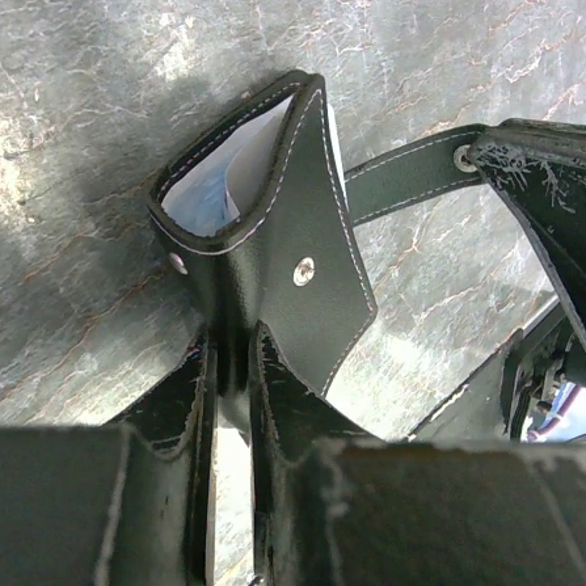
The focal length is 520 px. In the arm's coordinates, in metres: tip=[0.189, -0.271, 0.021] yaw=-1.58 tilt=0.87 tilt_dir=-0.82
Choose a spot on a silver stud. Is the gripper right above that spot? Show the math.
Silver stud: pixel (304, 272)
Where the gripper would land: (201, 324)
Gap right in the picture ≈ 0.019 m
Gap up in the picture ≈ 0.019 m
Picture right, in the arm's axes = (cos(yaw), sin(yaw)) = (cos(-1.58), sin(-1.58)) = (-0.009, -1.000)
Picture up, in the arm's axes = (-sin(yaw), cos(yaw)) = (1.000, -0.009)
Move = gap right * picture right + gap up * picture up = 0.019 * (-0.009, -1.000) + 0.019 * (1.000, -0.009) = (0.019, -0.019) m
Goal = tip + move = (0.189, -0.271) + (0.019, -0.019) = (0.208, -0.290) m
Length of the move = sqrt(0.019^2 + (-0.019)^2) = 0.027 m
Lined up (within 0.02 m)? 0.027 >= 0.02, so no
